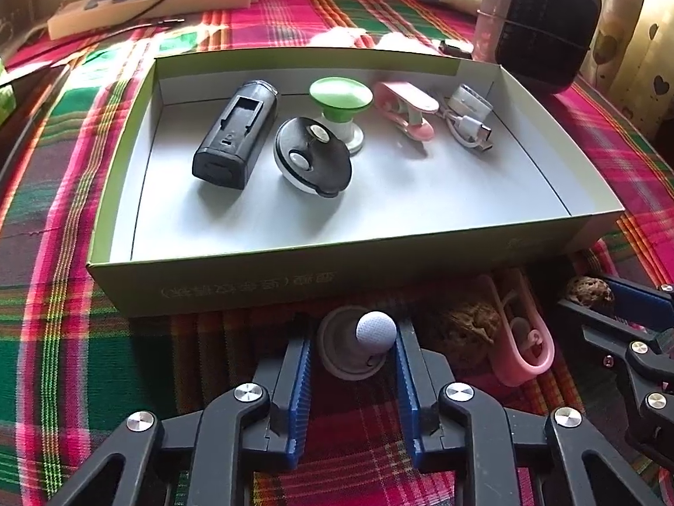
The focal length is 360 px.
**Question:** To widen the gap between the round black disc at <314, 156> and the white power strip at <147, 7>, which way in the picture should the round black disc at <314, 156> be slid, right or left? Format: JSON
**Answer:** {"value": "right"}

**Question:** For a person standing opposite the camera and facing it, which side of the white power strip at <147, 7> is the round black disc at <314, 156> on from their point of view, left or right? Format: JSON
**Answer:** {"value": "left"}

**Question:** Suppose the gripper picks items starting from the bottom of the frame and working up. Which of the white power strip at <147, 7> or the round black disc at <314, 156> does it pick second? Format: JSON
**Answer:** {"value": "the white power strip"}

